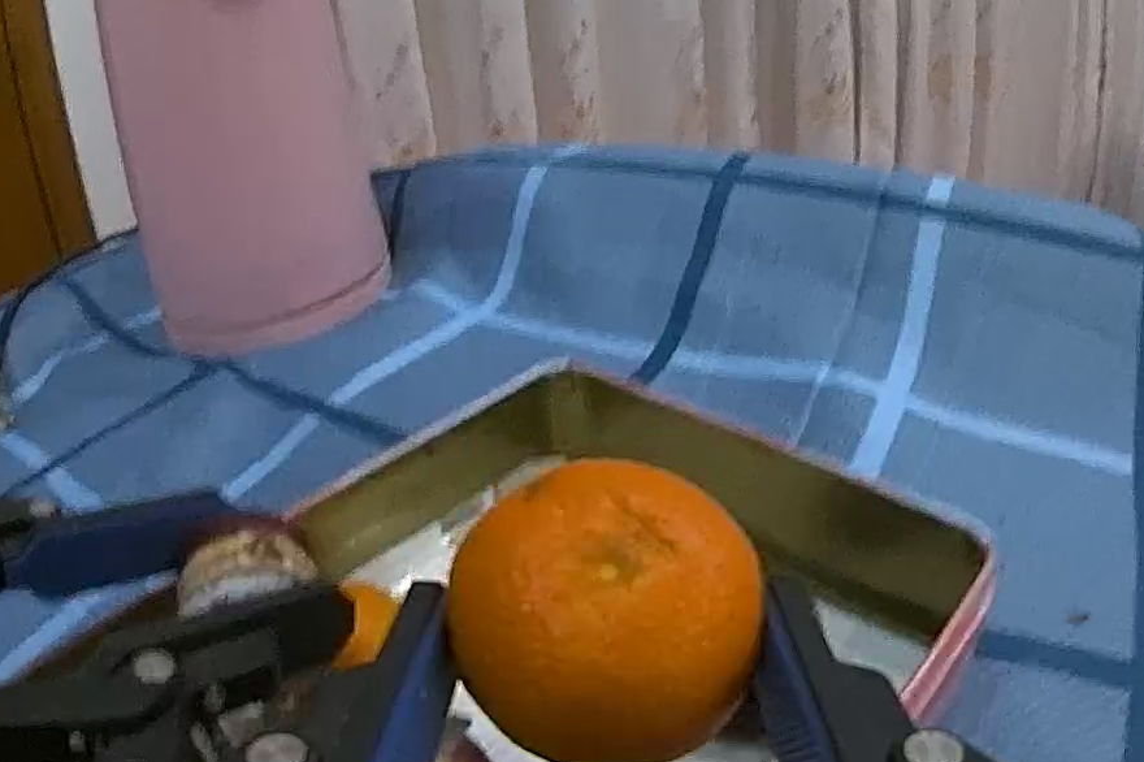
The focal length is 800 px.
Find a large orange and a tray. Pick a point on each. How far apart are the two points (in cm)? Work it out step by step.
Large orange: at (605, 593), depth ≈ 9.8 cm
Tray: at (900, 581), depth ≈ 19.2 cm
Difference in the image plane ≈ 8.0 cm
Depth difference = 19.2 − 9.8 = 9.4 cm
Distance = √(difference in the image plane² + depth difference²) = √(8.0² + 9.4²) = 12.3 cm
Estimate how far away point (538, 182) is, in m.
0.413
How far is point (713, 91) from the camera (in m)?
1.250
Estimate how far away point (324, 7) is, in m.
0.352
